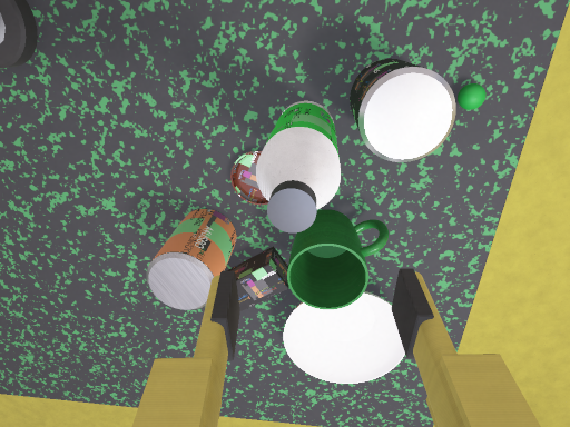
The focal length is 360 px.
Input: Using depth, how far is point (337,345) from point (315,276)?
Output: ~0.151 m.
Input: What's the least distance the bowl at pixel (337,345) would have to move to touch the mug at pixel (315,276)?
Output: ~0.013 m.
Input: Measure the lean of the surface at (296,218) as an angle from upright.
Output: ~90 deg.
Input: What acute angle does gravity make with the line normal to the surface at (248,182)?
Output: ~0 deg.
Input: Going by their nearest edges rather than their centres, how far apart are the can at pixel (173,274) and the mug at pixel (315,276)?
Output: ~0.073 m.
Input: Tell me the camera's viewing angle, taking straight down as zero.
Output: ~27 deg.
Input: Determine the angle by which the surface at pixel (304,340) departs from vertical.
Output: ~47 deg.
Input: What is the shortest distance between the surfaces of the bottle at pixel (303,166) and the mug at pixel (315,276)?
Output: ~0.060 m.
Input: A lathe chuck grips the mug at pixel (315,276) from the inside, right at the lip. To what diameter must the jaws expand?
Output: ~0.079 m.
